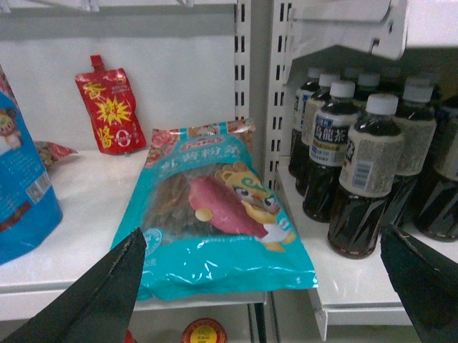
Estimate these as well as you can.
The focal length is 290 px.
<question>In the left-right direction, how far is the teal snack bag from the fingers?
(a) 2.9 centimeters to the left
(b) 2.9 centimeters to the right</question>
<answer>(a) 2.9 centimeters to the left</answer>
